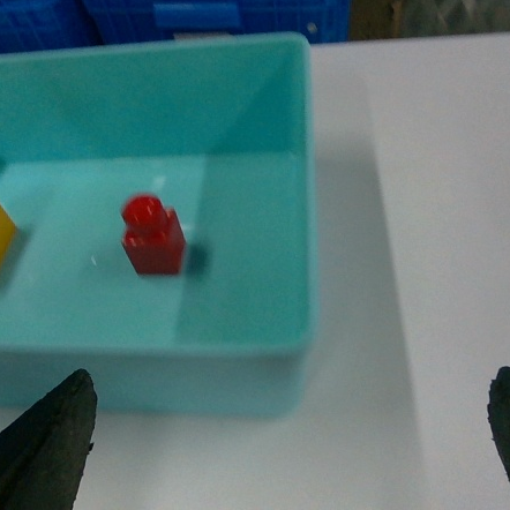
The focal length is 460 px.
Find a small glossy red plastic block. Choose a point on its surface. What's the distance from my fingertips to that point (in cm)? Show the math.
Where the fingertips would meet: pixel (284, 350), depth ≈ 10.1 cm
Small glossy red plastic block: pixel (152, 241), depth ≈ 29.8 cm
Forward = object depth − fingertip depth = 29.8 − 10.1 = 19.7 cm
Right of the fingertips ≈ -6.7 cm
Down from the fingertips ≈ -2.5 cm
Straight-line distance = √(forward² + right² + down²) = √(19.7² + (-6.7)² + (-2.5)²) = 21.0 cm
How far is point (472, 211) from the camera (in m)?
0.344
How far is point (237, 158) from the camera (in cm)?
39.1
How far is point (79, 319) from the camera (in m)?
0.311
